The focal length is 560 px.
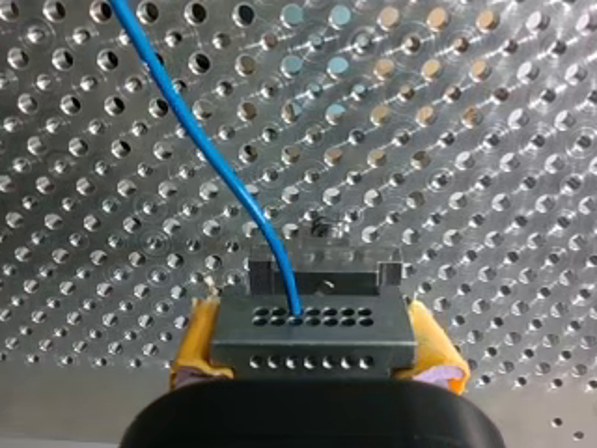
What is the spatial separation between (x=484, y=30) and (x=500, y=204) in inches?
3.22

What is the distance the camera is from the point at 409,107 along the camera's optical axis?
0.25 m

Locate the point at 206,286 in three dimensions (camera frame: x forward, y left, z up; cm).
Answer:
(30.0, 4.9, -3.3)

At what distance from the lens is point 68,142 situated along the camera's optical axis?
0.878 feet

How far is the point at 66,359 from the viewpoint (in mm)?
332

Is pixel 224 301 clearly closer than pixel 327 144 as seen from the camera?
Yes

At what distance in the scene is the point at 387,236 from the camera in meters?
0.28

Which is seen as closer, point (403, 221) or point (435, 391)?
point (435, 391)

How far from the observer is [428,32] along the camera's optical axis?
0.773 ft

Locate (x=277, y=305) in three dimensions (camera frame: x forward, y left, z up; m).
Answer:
(0.122, 0.005, -0.018)

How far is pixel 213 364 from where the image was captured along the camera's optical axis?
0.371 ft

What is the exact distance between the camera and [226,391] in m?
0.08

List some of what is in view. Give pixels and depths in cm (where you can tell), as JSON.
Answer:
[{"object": "small metal fixture", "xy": [319, 269], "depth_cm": 13.1}, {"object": "grey connector", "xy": [312, 335], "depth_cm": 11.2}, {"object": "blue cable", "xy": [206, 140]}]

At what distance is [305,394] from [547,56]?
20.9cm

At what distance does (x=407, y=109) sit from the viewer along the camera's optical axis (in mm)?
250

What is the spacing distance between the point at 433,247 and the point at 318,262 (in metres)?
0.16

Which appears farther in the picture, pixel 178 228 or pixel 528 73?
pixel 178 228

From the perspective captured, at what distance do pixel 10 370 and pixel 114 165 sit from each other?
15.5 cm
